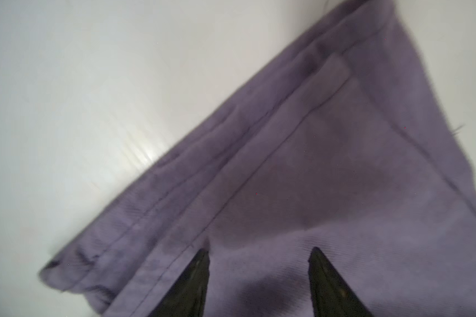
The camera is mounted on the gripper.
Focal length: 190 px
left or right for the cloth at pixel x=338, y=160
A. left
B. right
B.
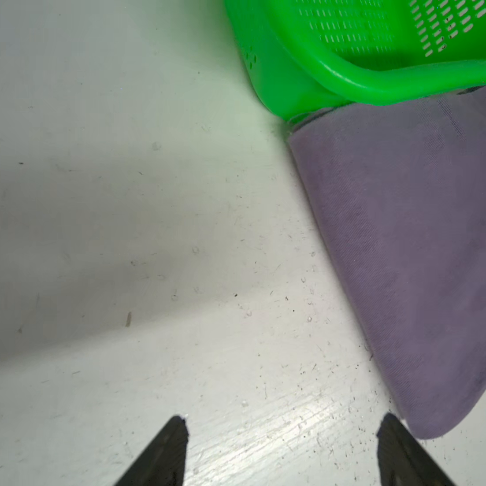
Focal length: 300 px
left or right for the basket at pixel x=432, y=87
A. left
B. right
B.
